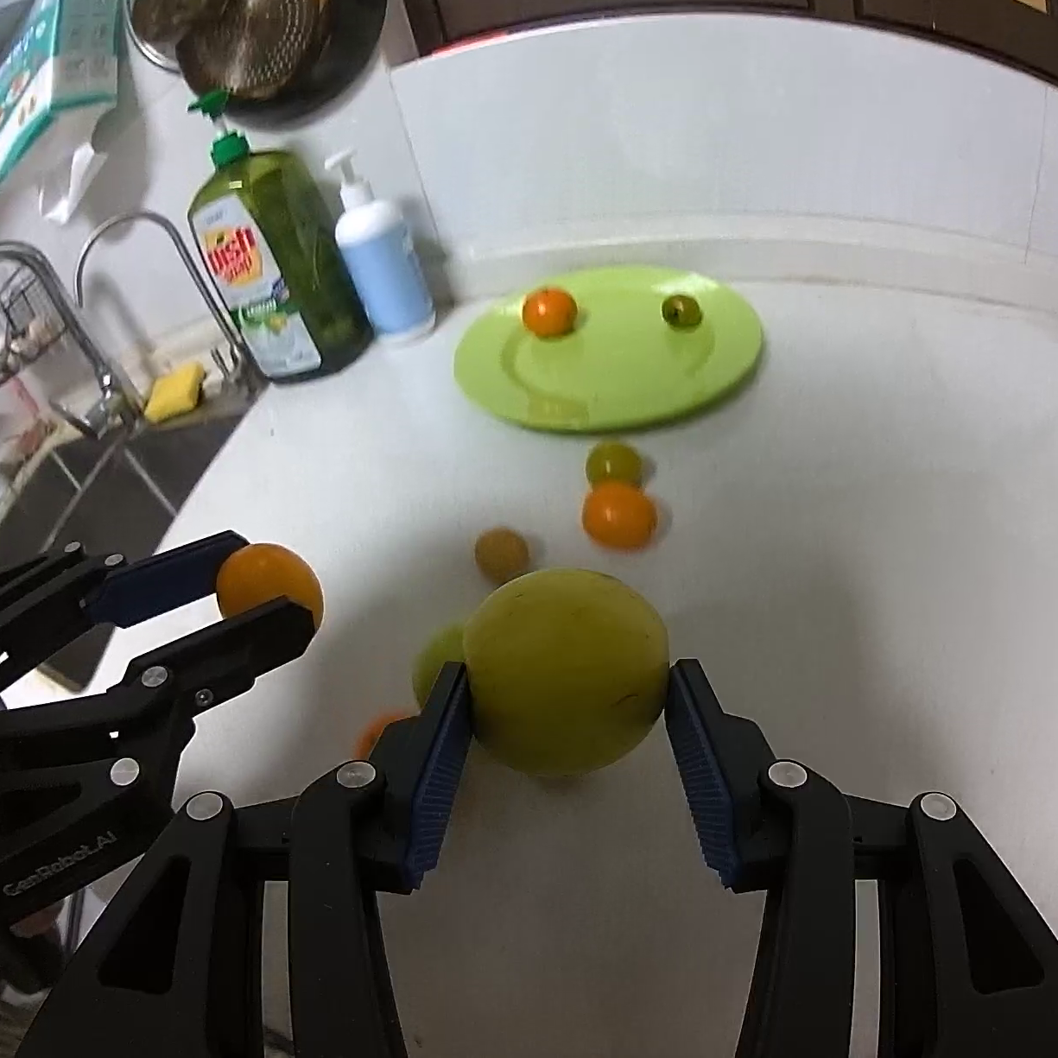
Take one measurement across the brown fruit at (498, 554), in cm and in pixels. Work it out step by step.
Real span ~ 2.9 cm
Edges: (476, 566), (529, 539)
Span in pixels = sqrt((529 - 476)**2 + (566 - 539)**2) = 59 px
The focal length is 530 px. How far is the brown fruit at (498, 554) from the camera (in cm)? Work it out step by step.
Depth = focal length * real span / span in pixels = 530 * 2.9 / 59 = 26.1 cm
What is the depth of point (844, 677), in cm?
19.8
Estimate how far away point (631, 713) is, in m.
0.108
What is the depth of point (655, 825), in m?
0.176
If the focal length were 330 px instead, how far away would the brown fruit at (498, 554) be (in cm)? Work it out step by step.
Depth = focal length * real span / span in pixels = 330 * 2.9 / 59 = 16.2 cm
